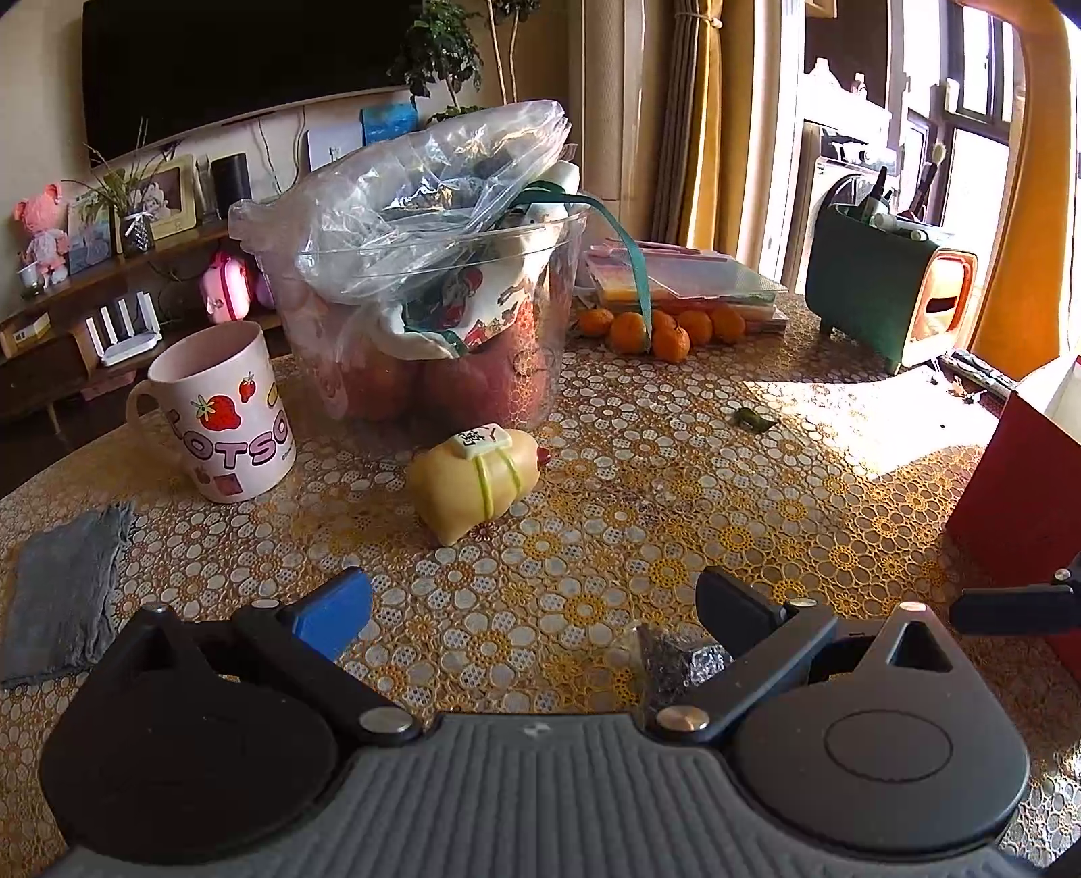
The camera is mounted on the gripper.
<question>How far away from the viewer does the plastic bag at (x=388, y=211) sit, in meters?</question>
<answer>0.255 m.</answer>
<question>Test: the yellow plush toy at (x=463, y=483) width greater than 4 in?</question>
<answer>no</answer>
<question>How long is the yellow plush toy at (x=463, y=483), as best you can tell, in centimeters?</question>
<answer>It's about 7.2 cm long.</answer>
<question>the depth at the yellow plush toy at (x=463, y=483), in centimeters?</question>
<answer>Roughly 24.4 cm from the viewpoint.</answer>
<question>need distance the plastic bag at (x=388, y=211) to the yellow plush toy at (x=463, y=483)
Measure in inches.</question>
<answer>6.2 in or so.</answer>
